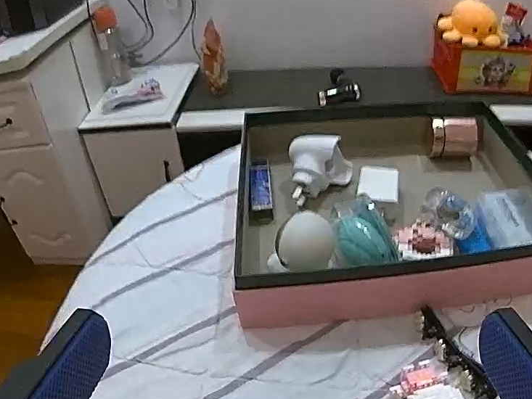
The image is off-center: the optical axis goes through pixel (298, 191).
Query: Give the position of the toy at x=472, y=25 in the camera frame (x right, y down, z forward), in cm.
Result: (53.2, -46.2, 117.3)
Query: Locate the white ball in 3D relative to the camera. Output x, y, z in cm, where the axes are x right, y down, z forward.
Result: (1.2, 3.8, 31.5)
